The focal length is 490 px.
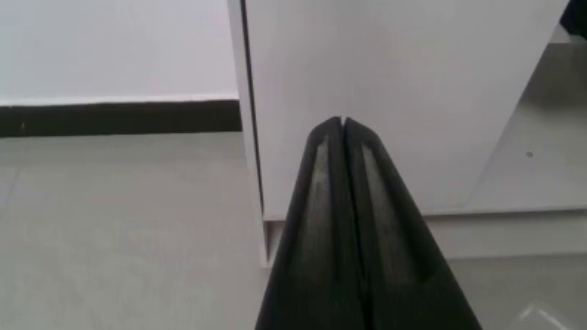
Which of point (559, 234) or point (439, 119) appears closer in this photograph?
point (439, 119)

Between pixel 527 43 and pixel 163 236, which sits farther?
pixel 163 236

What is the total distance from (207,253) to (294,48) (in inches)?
13.83

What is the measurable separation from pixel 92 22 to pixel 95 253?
272mm

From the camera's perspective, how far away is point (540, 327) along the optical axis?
54.7 centimetres

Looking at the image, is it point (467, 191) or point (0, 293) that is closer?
point (467, 191)

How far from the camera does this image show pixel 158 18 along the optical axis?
1.801 ft

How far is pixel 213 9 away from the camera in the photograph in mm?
541

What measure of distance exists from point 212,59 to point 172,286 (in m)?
0.275

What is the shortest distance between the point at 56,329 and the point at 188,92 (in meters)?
0.317

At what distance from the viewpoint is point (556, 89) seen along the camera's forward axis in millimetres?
573

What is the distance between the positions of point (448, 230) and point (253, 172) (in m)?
0.302

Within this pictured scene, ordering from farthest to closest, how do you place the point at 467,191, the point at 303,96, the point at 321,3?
1. the point at 467,191
2. the point at 303,96
3. the point at 321,3

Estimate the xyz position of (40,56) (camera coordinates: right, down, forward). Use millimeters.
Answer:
(-305, -130, 582)

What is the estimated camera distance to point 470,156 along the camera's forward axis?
41.4 centimetres

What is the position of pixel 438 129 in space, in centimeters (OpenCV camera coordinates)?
(11.6, -2.8, 38.5)

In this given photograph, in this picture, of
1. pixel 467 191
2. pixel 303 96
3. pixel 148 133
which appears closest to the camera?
pixel 303 96

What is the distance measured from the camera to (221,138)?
0.683 m

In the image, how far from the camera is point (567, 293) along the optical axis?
22.47 inches

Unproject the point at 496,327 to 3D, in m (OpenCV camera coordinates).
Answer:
(0.231, 0.186, 0.549)

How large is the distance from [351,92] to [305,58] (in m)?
0.047

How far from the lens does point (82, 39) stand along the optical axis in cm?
56.6

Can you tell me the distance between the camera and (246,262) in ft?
1.919
